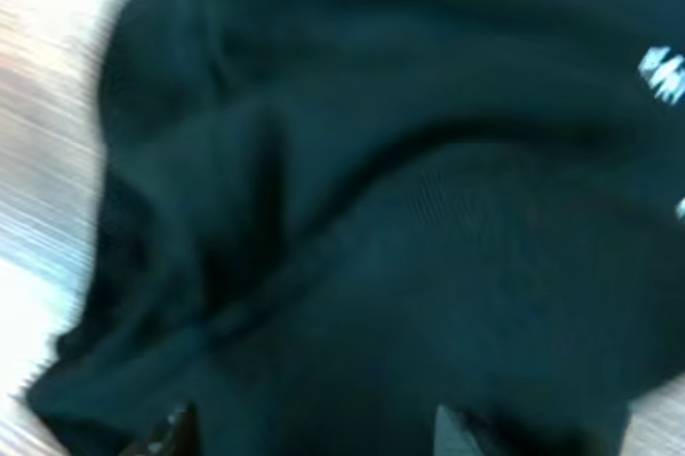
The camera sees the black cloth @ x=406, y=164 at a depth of 16 cm.
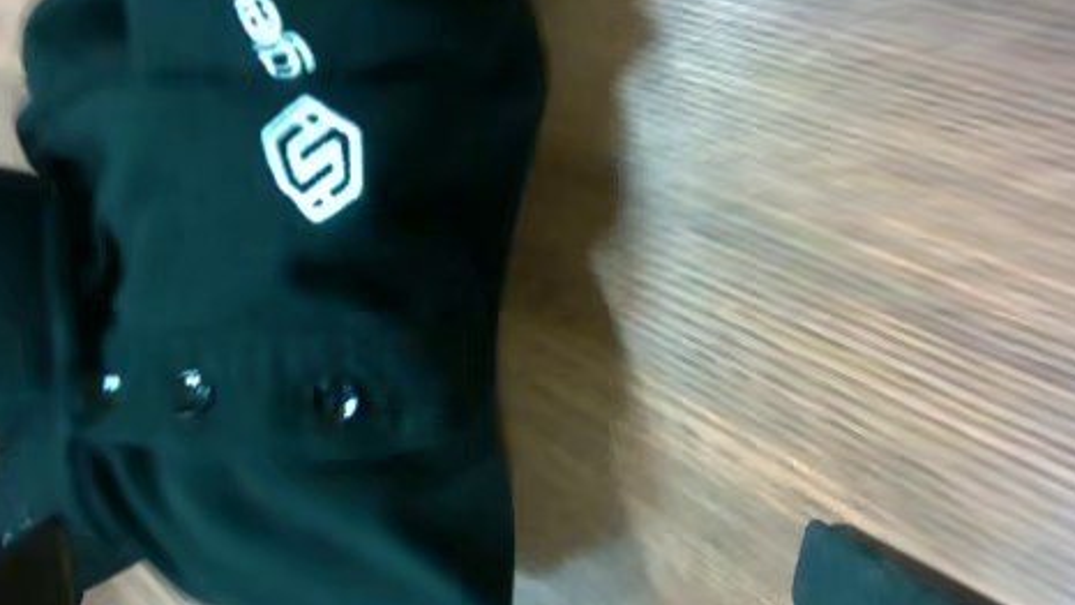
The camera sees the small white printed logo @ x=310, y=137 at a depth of 15 cm.
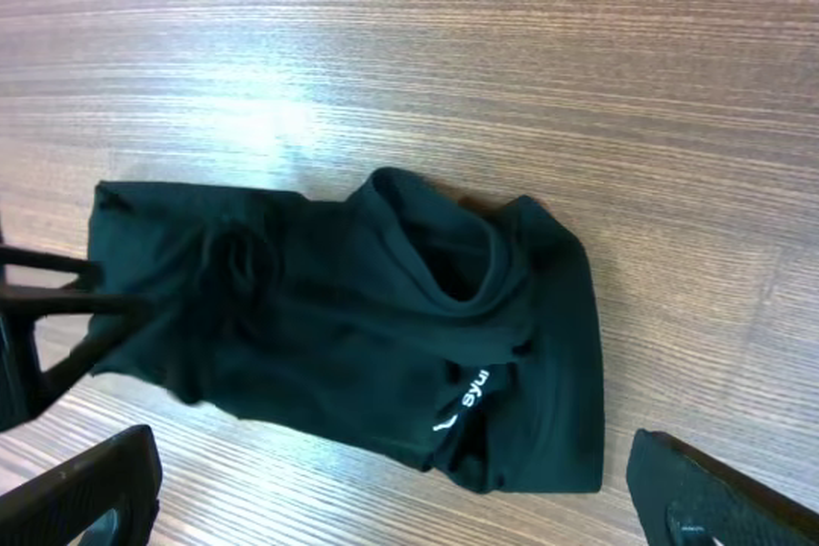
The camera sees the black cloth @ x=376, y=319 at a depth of 33 cm.
